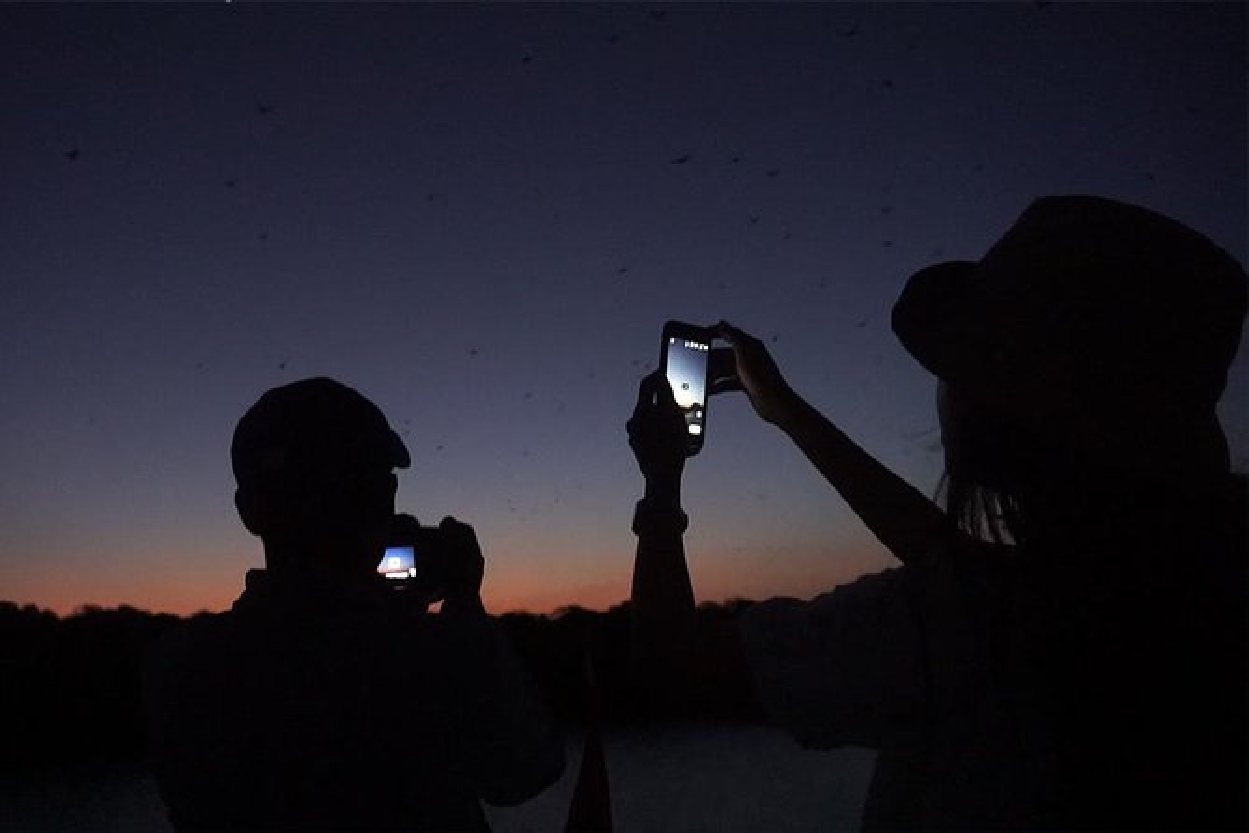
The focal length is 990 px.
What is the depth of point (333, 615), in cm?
119.5
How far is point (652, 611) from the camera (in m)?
0.985
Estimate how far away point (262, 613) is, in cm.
119.9
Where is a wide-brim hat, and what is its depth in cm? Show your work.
Location: (1091, 331)
Edges: (908, 286), (1229, 365)
Apparent size = √((1229 − 908)² + (365 − 286)²) = 331 px
Physical size ≈ 30.0 cm
Depth = focal length × physical size / apparent size = 990 × 30.0 / 331 = 89.7 cm
